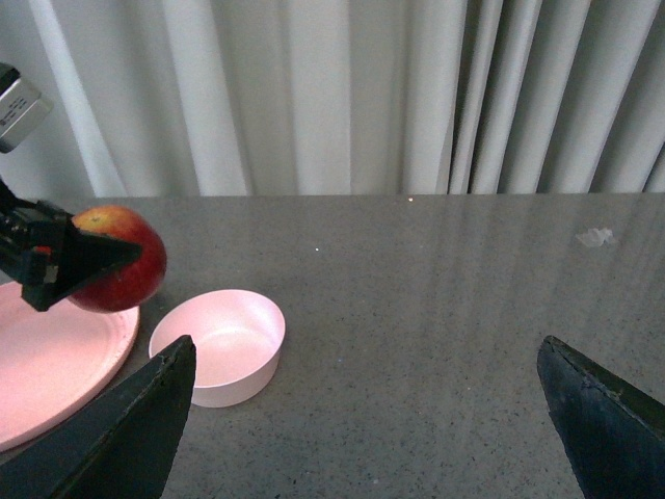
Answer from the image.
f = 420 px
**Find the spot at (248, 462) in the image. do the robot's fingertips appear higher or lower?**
Higher

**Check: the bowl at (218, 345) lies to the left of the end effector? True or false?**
True

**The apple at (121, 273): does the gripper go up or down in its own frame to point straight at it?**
Down

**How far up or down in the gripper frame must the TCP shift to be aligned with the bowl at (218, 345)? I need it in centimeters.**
Down: 21.7 centimeters

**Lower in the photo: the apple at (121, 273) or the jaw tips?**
The jaw tips

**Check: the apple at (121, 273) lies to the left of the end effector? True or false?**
True

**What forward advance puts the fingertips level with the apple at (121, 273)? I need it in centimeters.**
17.3 centimeters

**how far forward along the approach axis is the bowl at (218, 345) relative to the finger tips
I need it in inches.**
9.3 inches

